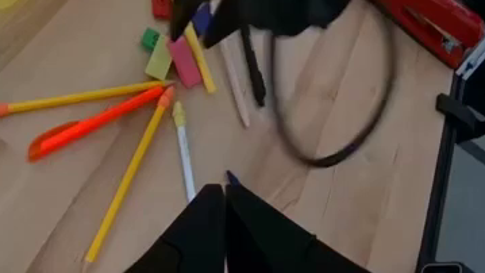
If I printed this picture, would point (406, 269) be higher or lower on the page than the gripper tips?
Lower.
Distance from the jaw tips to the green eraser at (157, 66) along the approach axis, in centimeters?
33.0 centimeters.
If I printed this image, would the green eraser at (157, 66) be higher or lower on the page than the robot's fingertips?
Higher.
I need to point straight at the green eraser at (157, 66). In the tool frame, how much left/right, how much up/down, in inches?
1.7 inches to the left, 1.3 inches down.
